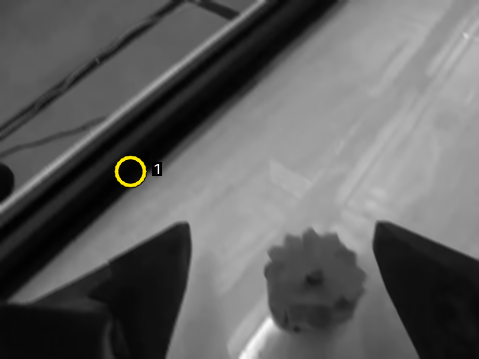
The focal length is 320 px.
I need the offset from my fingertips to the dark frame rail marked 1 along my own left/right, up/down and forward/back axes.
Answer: 2.7 in left, 0.3 in up, 1.9 in forward
